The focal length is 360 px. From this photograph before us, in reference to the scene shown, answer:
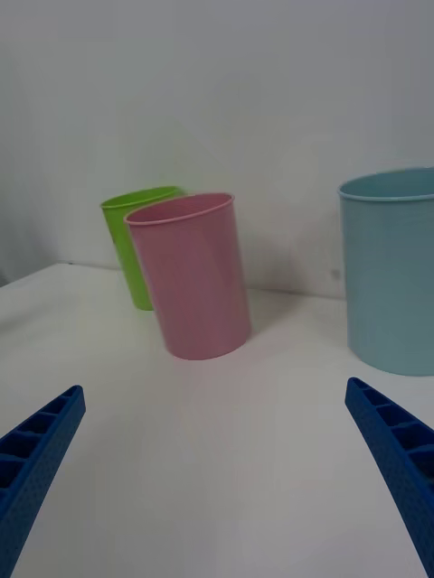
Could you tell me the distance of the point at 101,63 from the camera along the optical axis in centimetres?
66.3

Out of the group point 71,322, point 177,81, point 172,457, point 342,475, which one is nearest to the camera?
point 342,475

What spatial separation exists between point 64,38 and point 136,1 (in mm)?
213

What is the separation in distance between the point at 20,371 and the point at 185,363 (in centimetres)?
28.1

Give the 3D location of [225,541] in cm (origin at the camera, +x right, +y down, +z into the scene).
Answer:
(1.0, 20.2, 28.4)

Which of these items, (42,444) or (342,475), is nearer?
(42,444)

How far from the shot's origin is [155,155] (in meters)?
0.692

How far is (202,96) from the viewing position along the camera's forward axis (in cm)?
57.3

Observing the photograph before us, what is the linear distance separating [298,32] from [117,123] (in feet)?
1.325

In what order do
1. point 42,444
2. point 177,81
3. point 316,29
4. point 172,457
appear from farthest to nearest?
point 177,81 > point 316,29 > point 172,457 > point 42,444

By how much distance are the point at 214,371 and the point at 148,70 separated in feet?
1.711

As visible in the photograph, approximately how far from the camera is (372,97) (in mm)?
434

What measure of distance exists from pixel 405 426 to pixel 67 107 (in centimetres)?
89.2

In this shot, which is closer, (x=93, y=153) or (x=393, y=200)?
(x=393, y=200)

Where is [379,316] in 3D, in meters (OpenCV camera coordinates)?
(0.180, 0.027, 0.384)

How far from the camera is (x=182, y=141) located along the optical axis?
638 mm

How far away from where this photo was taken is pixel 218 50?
1.709ft

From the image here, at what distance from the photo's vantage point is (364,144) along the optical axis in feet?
1.521

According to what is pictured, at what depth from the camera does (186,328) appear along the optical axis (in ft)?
1.622

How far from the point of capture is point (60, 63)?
72.5 centimetres

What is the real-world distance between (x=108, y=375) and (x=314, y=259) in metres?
0.374

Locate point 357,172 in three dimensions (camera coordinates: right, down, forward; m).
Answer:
(0.198, -0.163, 0.485)
